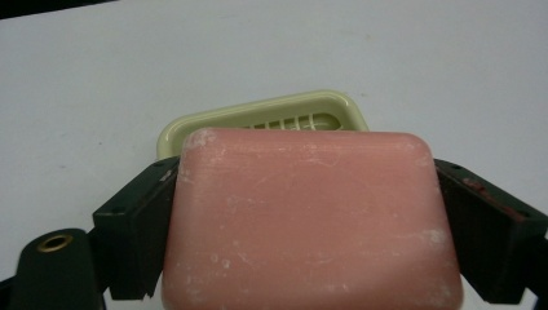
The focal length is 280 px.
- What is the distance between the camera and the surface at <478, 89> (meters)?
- approximately 0.22 meters
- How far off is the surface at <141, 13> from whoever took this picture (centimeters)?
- approximately 26 centimeters
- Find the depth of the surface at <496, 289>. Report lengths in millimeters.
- approximately 64 millimeters
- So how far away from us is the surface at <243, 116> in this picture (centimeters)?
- approximately 17 centimeters
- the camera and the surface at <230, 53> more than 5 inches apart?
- yes
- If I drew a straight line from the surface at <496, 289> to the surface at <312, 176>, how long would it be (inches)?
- approximately 2 inches
